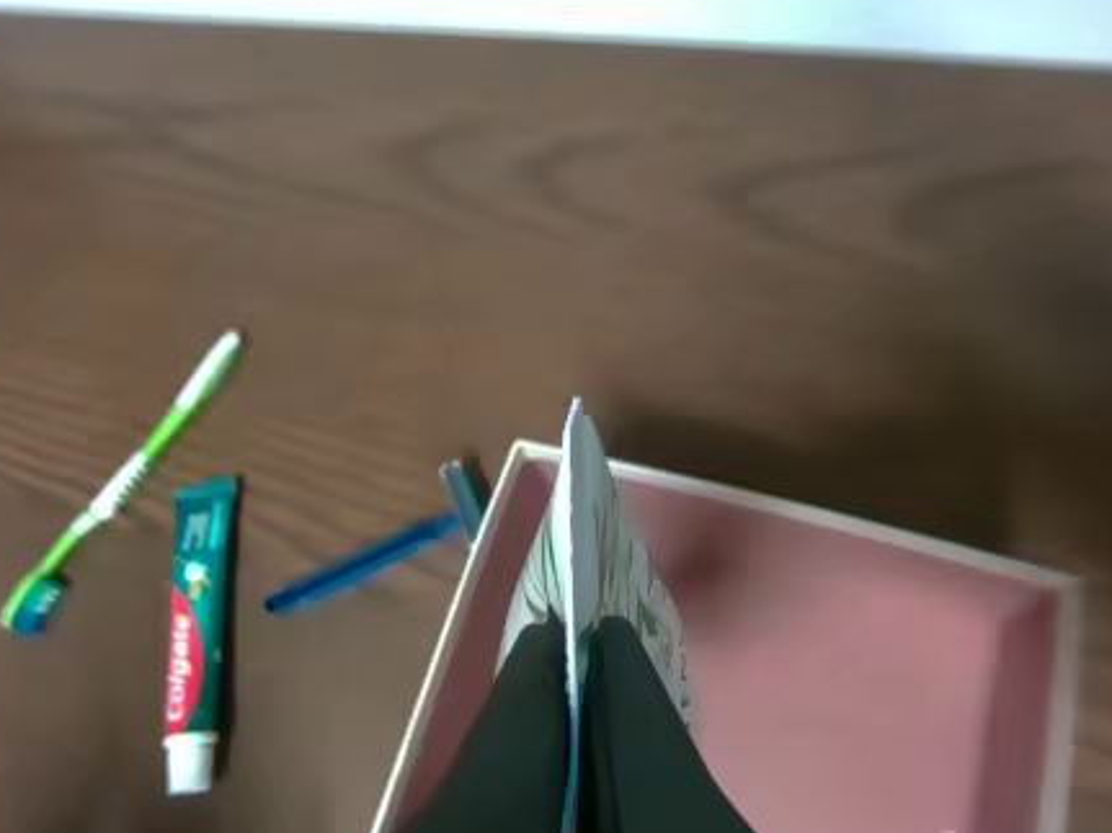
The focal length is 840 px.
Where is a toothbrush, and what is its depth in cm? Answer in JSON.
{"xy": [29, 604], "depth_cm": 41.9}
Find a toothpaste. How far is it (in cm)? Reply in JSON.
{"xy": [207, 499], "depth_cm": 42.3}
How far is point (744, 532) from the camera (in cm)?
31.6
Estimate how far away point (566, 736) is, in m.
0.073
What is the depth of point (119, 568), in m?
0.427
